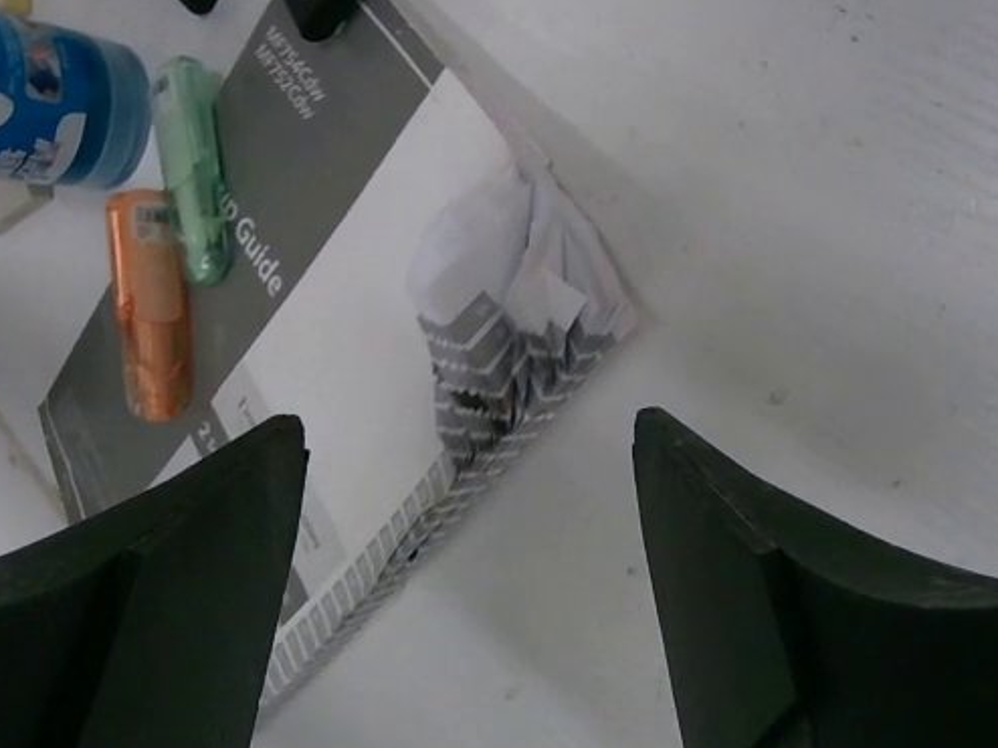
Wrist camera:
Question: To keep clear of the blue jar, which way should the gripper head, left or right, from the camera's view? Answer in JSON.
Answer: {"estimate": "right"}

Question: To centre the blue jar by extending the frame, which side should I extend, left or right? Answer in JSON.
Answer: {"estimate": "left"}

